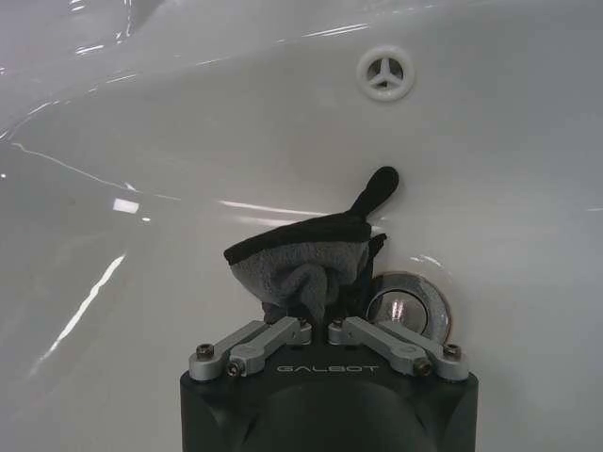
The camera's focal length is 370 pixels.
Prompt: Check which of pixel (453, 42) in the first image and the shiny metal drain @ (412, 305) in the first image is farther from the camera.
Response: shiny metal drain @ (412, 305) in the first image

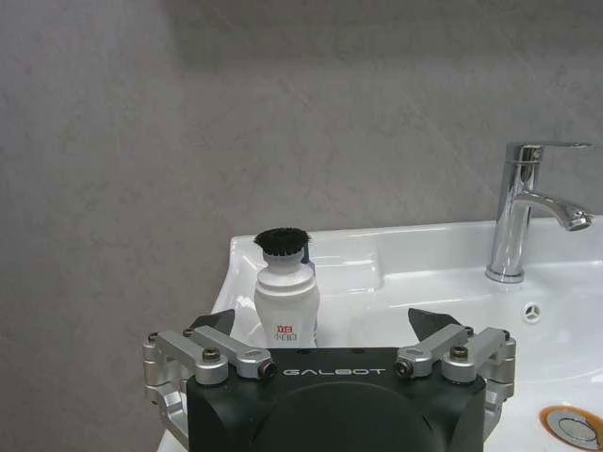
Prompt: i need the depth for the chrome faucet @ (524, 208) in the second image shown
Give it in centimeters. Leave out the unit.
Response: 49.2

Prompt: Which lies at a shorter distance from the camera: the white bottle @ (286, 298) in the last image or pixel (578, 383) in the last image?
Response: white bottle @ (286, 298) in the last image

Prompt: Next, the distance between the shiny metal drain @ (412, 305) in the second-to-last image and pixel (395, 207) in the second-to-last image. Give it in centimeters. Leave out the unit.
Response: 6.1

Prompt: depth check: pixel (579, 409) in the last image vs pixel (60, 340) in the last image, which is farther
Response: pixel (60, 340) in the last image

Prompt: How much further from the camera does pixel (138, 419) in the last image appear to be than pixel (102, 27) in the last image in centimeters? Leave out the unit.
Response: 14.2

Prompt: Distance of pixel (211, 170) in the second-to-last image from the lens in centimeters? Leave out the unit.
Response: 26.0

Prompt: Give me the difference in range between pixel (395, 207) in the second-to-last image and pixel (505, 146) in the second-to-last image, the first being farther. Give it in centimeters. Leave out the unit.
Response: 4.0

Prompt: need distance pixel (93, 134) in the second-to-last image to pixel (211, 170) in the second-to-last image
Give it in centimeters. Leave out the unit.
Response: 8.7

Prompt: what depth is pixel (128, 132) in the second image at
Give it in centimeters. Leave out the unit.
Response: 51.8

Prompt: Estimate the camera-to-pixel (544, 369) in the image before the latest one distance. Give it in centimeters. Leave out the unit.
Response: 17.9

